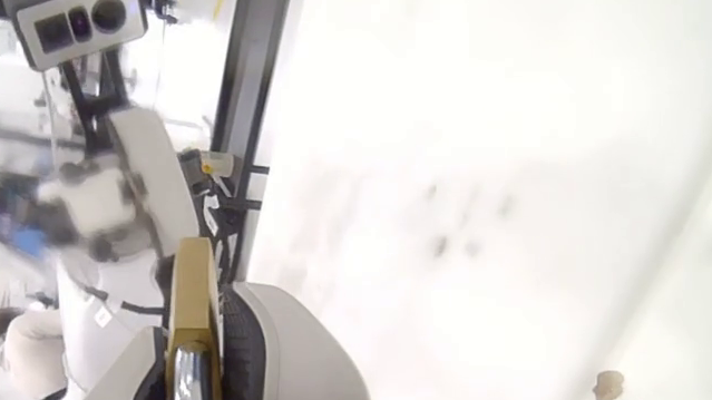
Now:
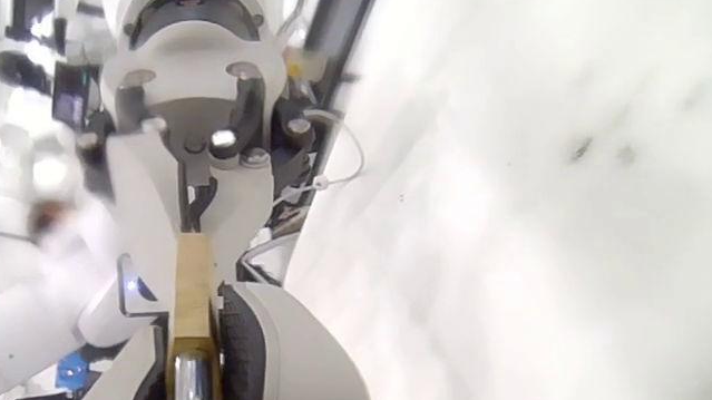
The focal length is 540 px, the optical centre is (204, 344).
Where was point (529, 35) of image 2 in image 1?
[390, 158]
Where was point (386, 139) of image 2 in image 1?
[296, 237]
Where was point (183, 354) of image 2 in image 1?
moved
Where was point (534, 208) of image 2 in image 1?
[418, 292]
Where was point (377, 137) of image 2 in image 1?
[289, 235]
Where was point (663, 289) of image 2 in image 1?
[514, 347]
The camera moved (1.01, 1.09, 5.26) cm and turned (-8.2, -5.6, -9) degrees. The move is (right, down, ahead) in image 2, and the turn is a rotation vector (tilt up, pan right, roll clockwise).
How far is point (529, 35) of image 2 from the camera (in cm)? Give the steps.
Match in image 1: (390, 158)
Lens distortion: too large to triangulate
Depth ~ 25.9 cm
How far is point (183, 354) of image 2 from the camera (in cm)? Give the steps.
Match in image 1: it moved, so can't triangulate
Depth ~ 10.4 cm
